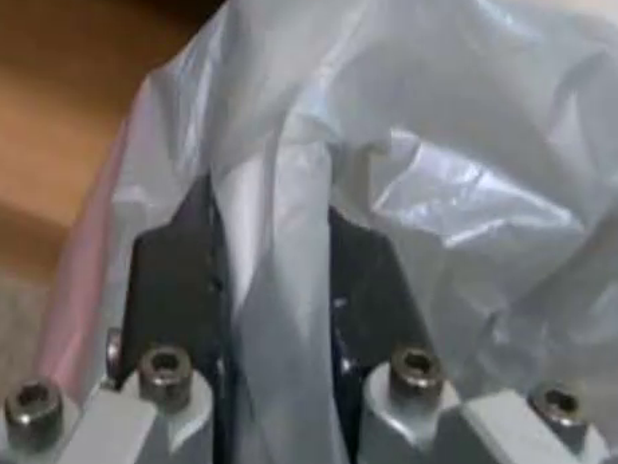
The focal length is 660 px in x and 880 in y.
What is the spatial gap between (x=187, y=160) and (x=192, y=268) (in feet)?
0.12

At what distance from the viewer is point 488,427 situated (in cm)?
8.4

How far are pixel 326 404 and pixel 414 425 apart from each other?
0.62 inches

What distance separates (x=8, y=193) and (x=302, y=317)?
1.023ft

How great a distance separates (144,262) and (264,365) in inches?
1.00

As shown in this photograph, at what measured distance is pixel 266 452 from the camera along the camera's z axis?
10.5 centimetres

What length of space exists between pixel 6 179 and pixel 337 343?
32.4cm

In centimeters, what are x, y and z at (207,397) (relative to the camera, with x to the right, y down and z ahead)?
(-1.5, 1.8, 9.3)

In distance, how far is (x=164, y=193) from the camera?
5.59 inches

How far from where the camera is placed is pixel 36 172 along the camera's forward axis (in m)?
0.38

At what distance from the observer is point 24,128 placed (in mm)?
391

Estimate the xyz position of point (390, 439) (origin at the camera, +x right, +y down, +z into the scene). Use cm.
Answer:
(1.1, 2.1, 9.3)

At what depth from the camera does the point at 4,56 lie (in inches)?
16.18

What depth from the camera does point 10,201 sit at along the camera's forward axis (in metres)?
0.36

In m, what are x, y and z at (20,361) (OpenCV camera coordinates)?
(-0.179, 0.060, 0.381)

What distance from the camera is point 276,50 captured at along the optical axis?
0.455 ft

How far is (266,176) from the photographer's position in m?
0.12
